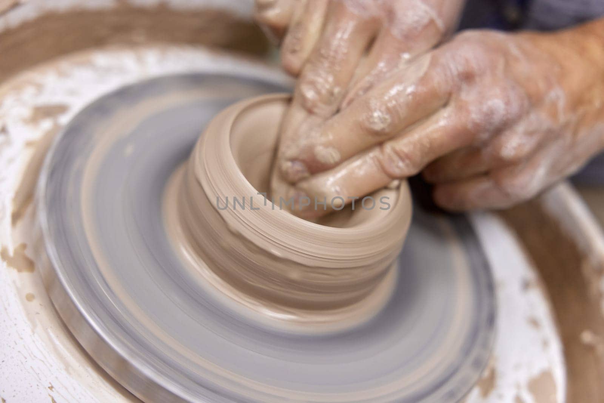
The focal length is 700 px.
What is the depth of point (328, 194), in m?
0.398
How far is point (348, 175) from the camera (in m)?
0.400
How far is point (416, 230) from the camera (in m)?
0.483
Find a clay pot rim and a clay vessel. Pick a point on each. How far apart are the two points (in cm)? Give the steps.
Clay pot rim: pixel (283, 220), depth ≈ 36.1 cm
Clay vessel: pixel (278, 235), depth ≈ 35.9 cm
Offset in the image plane ≈ 0.8 cm
Depth offset = 36.1 − 35.9 = 0.2 cm
Straight-line distance = √(offset in the image plane² + depth offset²) = √(0.8² + 0.2²) = 0.8 cm
